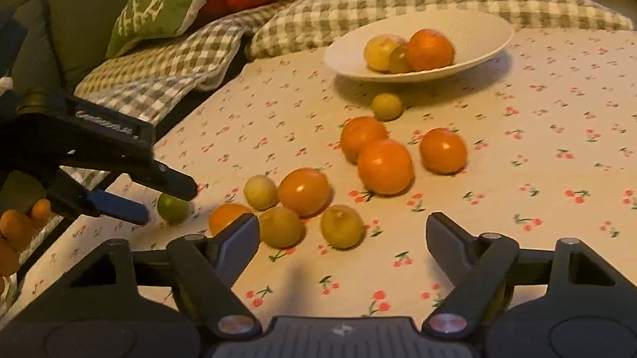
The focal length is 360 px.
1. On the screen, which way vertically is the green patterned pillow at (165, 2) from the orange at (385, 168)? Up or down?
up
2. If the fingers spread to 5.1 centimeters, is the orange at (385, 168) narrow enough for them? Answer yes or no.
Yes
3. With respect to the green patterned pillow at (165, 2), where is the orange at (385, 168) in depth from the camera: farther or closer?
closer
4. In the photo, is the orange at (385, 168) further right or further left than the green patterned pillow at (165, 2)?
right
